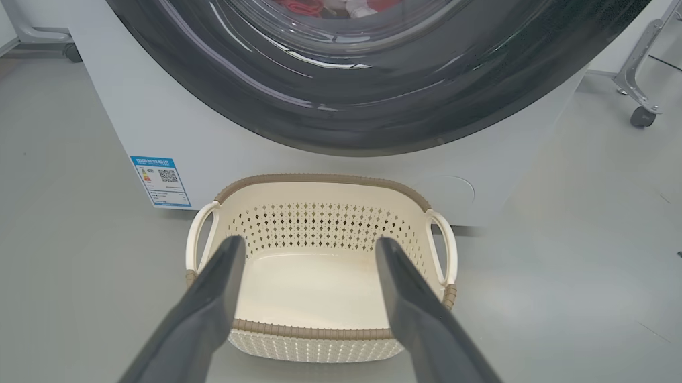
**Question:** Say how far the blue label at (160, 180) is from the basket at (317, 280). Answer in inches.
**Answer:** 11.6

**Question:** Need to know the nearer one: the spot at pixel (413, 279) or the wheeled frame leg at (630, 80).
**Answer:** spot at pixel (413, 279)

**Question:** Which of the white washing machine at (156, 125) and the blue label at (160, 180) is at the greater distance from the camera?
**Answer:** blue label

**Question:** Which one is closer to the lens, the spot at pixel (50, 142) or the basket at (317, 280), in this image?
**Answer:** basket at (317, 280)

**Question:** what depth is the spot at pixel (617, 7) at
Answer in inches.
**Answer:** 11.2

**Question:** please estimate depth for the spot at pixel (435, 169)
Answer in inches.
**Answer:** 18.7

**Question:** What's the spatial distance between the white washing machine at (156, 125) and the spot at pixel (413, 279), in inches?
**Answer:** 17.3

